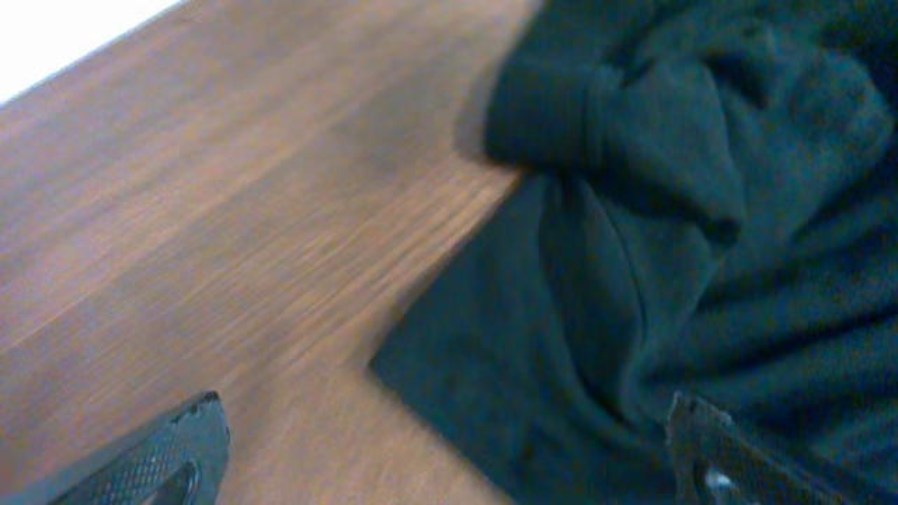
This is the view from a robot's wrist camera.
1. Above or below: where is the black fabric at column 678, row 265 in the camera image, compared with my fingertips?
The black fabric at column 678, row 265 appears above the fingertips in the camera image.
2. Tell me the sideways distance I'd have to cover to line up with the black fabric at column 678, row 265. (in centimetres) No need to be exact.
About 11 centimetres right, I think.
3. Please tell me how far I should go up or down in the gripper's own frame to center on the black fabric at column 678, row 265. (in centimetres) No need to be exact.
It's 3 centimetres down in the gripper's frame.
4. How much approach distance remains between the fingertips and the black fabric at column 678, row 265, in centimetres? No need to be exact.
It's 12 centimetres.
